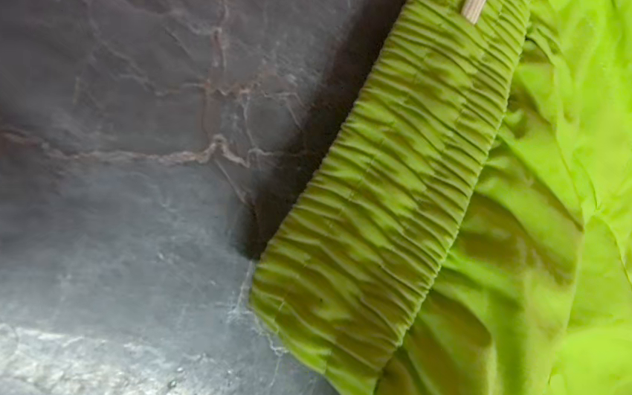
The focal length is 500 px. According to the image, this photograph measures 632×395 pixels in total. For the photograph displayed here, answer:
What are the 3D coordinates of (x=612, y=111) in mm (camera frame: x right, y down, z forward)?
(144, -39, 225)

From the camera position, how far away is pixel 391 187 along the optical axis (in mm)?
145

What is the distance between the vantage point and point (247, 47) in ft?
0.48

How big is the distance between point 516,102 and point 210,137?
106 mm

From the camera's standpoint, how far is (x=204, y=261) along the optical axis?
6.33 inches

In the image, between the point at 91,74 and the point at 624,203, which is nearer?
the point at 91,74

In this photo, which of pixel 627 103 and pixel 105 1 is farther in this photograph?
pixel 627 103

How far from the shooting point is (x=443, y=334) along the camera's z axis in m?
0.15

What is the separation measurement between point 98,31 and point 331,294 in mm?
86

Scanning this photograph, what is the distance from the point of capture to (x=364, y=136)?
0.15 m

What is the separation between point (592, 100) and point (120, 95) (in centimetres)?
19.4

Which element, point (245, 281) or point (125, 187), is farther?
point (245, 281)

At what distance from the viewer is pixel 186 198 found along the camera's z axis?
15.2cm

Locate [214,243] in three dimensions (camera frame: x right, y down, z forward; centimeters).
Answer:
(-3.0, 1.3, 16.1)

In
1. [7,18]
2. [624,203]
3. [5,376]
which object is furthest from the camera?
[624,203]

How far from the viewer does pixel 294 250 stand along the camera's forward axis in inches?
5.63

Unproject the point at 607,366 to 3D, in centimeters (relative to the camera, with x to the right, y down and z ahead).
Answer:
(19.6, 10.6, 31.9)

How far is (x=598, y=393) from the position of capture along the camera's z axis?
0.34 m

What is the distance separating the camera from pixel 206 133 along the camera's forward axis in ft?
0.49

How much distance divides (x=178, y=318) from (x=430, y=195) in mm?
84

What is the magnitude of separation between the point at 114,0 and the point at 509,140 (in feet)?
0.41

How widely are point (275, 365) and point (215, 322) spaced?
0.105 feet

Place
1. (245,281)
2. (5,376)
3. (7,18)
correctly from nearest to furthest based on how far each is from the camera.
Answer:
(7,18)
(5,376)
(245,281)
